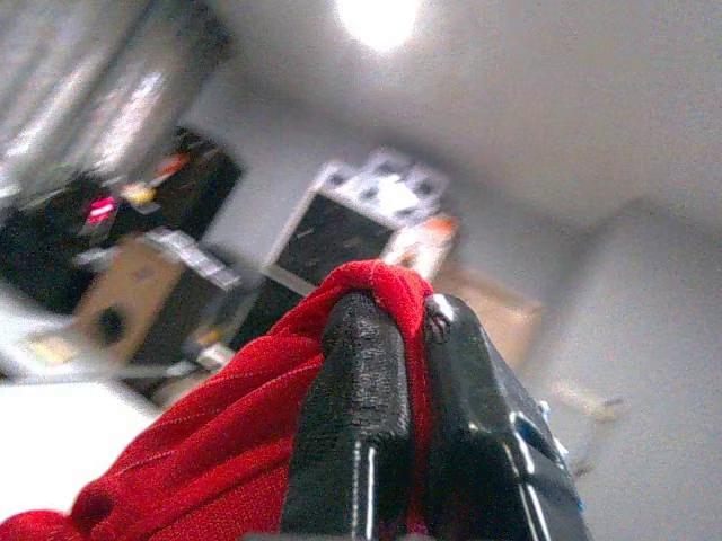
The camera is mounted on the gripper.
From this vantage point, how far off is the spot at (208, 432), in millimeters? Roughly 98 mm
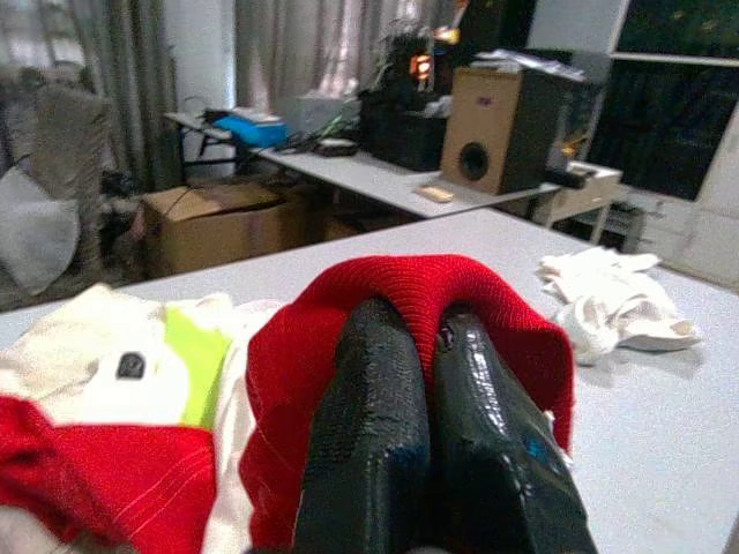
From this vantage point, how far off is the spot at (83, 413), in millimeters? Roughly 370 mm
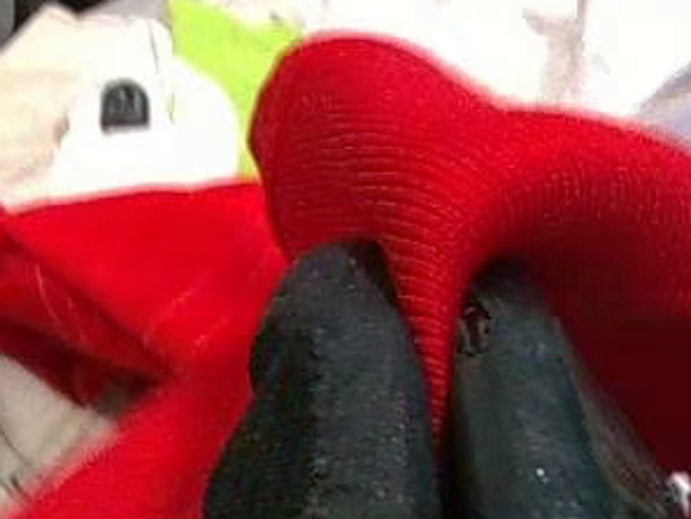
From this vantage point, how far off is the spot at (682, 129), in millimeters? Roughly 236 mm
